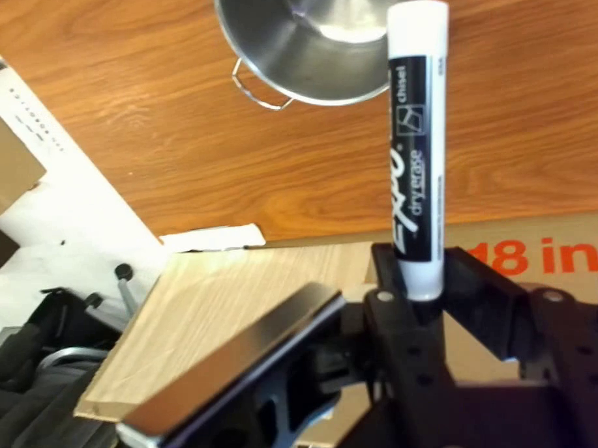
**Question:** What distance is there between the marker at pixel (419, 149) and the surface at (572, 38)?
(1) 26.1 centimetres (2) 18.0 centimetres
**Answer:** (2)

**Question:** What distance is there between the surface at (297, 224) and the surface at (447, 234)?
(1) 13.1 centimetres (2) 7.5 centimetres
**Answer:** (1)

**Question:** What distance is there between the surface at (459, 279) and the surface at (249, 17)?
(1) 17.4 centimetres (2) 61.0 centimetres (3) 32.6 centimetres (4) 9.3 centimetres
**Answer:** (1)

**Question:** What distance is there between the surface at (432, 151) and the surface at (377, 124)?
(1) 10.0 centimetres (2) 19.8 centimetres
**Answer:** (2)

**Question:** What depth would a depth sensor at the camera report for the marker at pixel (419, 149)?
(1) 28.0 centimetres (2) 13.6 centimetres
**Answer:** (2)

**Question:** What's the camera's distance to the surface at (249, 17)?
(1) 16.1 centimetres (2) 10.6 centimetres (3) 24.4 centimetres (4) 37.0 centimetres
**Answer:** (3)

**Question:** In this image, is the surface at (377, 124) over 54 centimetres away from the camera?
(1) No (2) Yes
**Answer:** (1)

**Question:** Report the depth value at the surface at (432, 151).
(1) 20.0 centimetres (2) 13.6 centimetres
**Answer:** (2)

